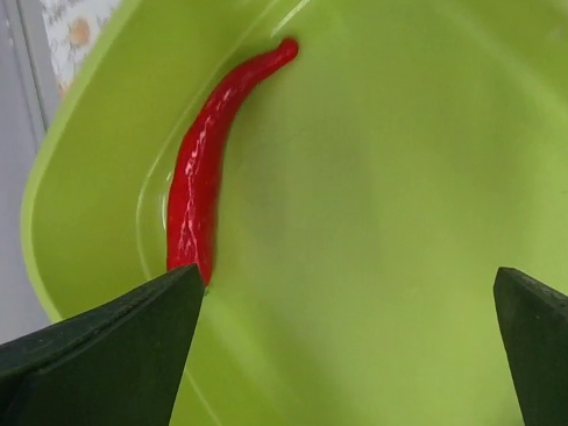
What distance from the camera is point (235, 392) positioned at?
0.312 m

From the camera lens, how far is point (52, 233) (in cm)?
28.6

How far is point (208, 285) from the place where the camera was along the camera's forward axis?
0.329 meters

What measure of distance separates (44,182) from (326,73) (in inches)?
6.16

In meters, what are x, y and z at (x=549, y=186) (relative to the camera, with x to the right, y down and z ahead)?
(0.129, -0.013, 0.227)

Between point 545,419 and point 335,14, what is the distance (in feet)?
0.734

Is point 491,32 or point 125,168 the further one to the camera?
point 125,168

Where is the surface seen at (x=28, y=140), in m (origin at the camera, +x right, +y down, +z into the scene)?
(-0.204, -0.059, 0.436)

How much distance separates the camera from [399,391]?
0.280 metres

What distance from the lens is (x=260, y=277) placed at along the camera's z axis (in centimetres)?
31.3

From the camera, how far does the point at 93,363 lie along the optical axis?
93 millimetres

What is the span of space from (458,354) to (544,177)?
10.5cm

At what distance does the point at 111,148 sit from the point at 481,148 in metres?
0.194

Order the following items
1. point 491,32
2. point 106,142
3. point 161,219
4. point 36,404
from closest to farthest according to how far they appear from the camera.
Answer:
point 36,404, point 491,32, point 106,142, point 161,219

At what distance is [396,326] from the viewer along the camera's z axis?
275 mm

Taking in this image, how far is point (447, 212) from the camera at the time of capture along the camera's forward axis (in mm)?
253

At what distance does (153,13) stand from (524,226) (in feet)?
0.665

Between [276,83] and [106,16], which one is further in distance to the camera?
[106,16]

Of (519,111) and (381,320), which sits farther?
(381,320)

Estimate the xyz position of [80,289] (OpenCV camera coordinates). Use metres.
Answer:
(-0.111, 0.042, 0.296)

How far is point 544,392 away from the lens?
104mm

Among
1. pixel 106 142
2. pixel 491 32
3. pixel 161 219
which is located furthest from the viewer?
pixel 161 219

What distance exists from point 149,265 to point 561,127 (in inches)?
9.88
